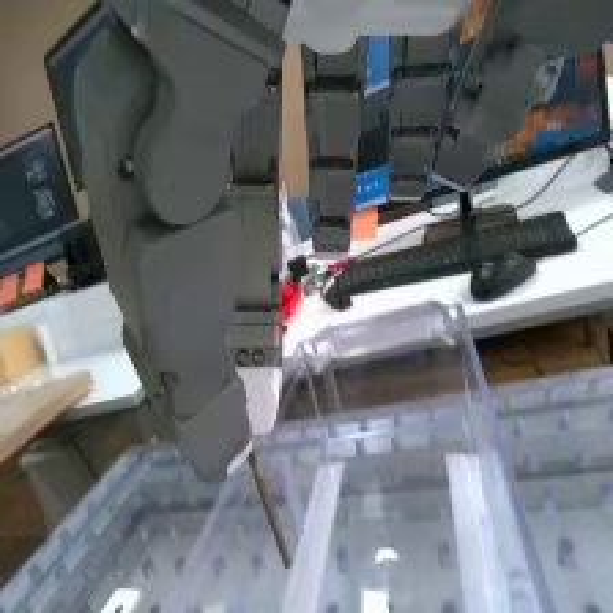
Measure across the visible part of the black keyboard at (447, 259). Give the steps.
Real span ≈ 41.2 cm
Opposite edges: (328, 290), (567, 229)
Span in pixels = √((567 − 328)² + (290 − 229)²) = 247 px
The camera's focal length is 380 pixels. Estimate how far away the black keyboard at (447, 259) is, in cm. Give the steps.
Distance = focal length × real span / span in pixels = 380 × 41.2 / 247 = 63.4 cm
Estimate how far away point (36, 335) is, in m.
1.100
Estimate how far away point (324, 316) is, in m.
0.701
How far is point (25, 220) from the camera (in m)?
1.388
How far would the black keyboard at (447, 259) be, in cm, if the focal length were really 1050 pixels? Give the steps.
Distance = focal length × real span / span in pixels = 1050 × 41.2 / 247 = 175.1 cm
